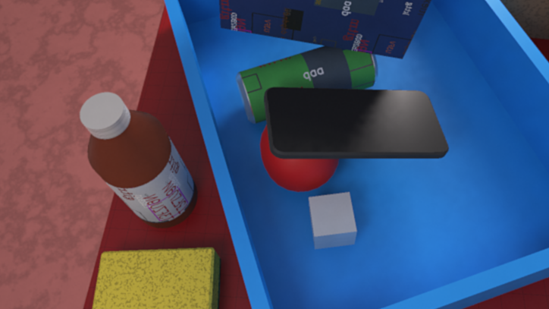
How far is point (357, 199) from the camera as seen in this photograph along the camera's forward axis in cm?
43.6

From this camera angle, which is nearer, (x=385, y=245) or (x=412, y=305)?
(x=412, y=305)

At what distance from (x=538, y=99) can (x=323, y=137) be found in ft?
0.654

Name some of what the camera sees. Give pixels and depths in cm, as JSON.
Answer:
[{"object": "cube", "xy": [332, 220], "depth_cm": 39.2}, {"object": "bottle", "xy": [138, 161], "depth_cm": 34.5}, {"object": "can", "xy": [307, 74], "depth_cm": 44.6}]

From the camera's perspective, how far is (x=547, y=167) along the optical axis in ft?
1.414

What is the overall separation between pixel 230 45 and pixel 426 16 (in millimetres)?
225

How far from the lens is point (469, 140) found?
0.455 meters

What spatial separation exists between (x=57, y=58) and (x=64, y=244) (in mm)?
750

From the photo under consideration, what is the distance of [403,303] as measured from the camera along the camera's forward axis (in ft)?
1.055

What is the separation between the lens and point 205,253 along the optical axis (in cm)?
39.4

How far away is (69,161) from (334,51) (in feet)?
4.464

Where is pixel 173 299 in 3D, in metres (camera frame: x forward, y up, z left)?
(0.379, -0.115, 0.080)

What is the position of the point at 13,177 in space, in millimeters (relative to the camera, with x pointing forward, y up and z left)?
(1578, -75, 861)

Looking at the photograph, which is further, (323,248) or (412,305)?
(323,248)

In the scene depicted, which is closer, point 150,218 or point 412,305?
point 412,305

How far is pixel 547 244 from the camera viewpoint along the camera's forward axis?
15.83 inches

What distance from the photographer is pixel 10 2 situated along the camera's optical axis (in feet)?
6.482

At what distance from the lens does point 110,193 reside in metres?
1.518
